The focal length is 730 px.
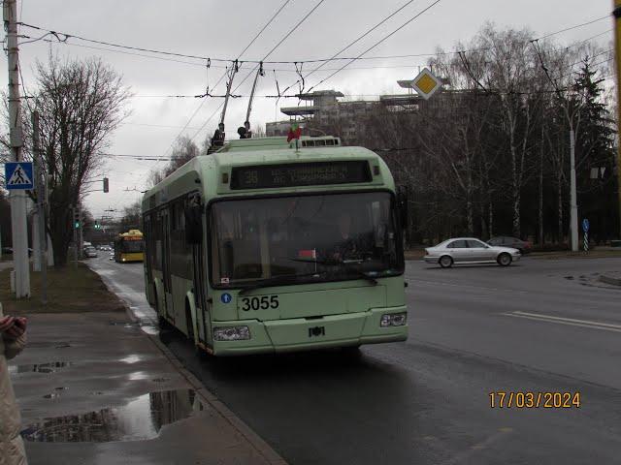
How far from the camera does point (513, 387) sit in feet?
25.3

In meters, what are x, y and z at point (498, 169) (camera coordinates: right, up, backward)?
(14.12, 4.78, -54.59)

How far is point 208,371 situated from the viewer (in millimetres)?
9898

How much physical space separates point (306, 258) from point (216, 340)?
4.75ft

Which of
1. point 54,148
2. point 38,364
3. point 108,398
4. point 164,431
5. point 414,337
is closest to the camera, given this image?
point 164,431

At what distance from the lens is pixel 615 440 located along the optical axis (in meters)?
5.73

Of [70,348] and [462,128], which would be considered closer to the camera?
[70,348]

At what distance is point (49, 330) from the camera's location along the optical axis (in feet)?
45.7

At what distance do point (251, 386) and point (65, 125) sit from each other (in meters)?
32.1

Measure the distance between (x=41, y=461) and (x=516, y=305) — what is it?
1287cm

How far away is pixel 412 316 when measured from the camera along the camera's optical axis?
1523 cm

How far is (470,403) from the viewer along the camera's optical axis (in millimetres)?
7164

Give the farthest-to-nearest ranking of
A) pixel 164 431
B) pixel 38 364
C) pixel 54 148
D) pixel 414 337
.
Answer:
1. pixel 54 148
2. pixel 414 337
3. pixel 38 364
4. pixel 164 431

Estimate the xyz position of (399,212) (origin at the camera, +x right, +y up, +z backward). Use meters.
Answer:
(1.13, 0.25, -9.23)

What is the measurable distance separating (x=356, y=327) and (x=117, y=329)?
7.32 metres

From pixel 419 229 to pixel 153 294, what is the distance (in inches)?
1990

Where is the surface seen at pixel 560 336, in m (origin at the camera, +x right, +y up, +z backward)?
(3.88, -1.62, -11.26)

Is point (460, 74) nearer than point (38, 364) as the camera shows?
No

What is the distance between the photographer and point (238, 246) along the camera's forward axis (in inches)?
344

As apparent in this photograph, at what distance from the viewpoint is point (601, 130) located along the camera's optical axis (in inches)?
2336

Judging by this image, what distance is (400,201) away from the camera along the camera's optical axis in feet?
30.2

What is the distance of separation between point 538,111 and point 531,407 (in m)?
48.9
